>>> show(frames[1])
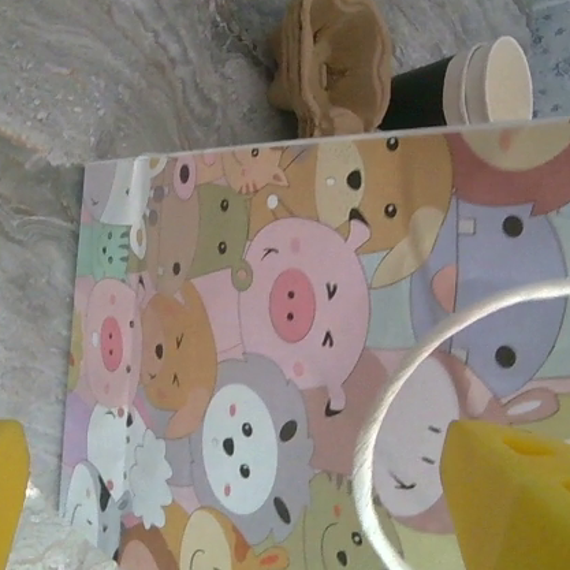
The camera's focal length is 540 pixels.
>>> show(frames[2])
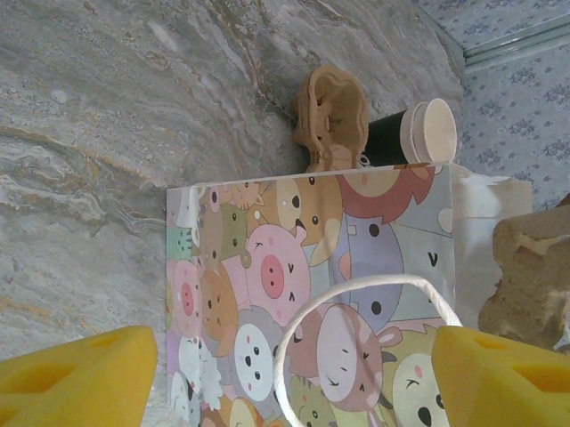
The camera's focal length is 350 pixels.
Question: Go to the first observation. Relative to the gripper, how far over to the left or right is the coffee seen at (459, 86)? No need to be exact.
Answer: 17 centimeters to the right

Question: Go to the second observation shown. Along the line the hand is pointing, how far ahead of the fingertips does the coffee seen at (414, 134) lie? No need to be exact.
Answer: 36 centimeters

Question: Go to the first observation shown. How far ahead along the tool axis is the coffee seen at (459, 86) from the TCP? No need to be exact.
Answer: 35 centimeters

